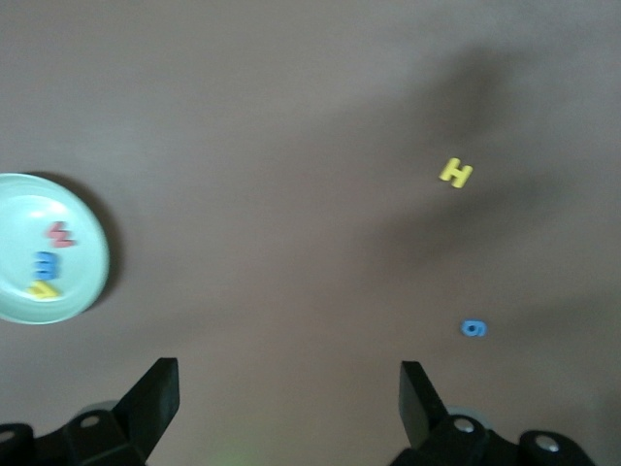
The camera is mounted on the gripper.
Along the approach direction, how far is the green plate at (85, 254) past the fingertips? 33.3 centimetres
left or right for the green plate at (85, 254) left
